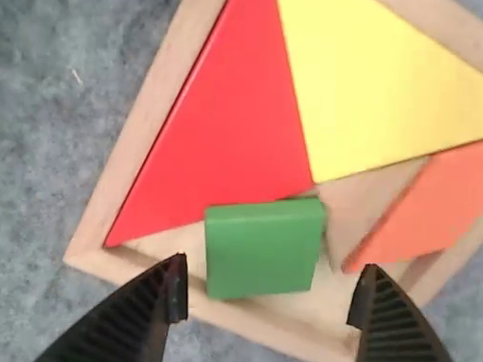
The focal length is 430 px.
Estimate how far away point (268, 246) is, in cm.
13.7
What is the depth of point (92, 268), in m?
0.146
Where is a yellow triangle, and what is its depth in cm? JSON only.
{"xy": [375, 79], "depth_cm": 12.0}
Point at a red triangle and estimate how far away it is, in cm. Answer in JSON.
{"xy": [223, 154], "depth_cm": 12.8}
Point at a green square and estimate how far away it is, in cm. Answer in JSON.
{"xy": [263, 247], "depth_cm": 13.7}
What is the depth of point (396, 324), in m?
0.098
